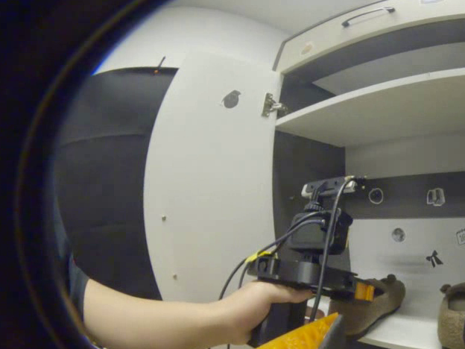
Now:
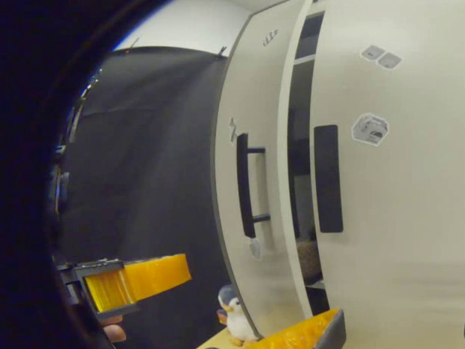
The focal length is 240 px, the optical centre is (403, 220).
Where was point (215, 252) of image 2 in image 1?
hidden
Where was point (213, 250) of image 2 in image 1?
hidden
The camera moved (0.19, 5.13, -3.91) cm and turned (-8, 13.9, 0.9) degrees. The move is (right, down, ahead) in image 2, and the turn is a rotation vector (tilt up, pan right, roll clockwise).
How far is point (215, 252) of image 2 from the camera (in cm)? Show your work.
In image 1: hidden, so can't triangulate
Depth ≈ 77.7 cm
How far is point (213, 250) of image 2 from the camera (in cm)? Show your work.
In image 1: hidden, so can't triangulate
Depth ≈ 77.0 cm
